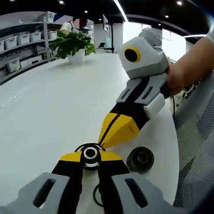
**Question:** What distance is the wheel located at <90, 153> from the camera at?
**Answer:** ~12.4 cm

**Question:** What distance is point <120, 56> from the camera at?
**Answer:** ~14.3 cm

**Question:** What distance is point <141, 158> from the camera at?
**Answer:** ~11.6 cm

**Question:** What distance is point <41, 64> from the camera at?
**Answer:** ~201.0 cm

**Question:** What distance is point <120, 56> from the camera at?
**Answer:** ~14.2 cm

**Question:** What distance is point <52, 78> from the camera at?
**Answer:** ~41.3 cm

